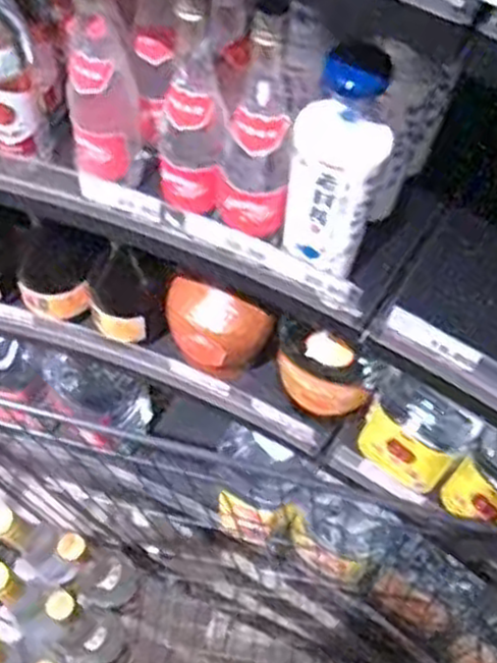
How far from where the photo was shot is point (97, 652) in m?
0.90

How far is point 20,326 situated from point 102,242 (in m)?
0.22

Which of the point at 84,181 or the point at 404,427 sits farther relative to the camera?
the point at 404,427

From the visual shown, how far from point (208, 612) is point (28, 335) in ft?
1.53

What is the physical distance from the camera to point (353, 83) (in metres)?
0.63

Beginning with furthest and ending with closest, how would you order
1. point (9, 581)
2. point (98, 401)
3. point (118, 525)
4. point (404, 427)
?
1. point (118, 525)
2. point (98, 401)
3. point (404, 427)
4. point (9, 581)

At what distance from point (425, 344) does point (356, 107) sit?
9.34 inches

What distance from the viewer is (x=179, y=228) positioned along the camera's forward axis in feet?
2.72

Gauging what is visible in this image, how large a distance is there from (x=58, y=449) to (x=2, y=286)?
36.0cm

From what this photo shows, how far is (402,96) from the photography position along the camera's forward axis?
727mm

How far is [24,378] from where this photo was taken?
4.043ft

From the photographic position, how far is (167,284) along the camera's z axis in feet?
3.29

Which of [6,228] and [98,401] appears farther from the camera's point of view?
[98,401]

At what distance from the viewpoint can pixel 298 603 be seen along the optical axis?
1.09 m

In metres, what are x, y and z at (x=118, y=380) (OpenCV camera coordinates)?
(-0.209, 0.079, 1.271)

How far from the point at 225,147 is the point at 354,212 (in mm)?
133

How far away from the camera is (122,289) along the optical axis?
3.361ft

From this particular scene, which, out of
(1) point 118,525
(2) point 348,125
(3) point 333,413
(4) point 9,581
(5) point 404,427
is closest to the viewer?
(2) point 348,125

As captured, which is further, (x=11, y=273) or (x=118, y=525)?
(x=118, y=525)

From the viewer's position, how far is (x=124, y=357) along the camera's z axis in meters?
1.08

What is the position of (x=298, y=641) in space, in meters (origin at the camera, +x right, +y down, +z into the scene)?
(0.069, 0.420, 1.061)

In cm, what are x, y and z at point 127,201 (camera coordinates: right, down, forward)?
(-12.4, -13.3, 82.3)

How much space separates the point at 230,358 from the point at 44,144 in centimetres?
35.6
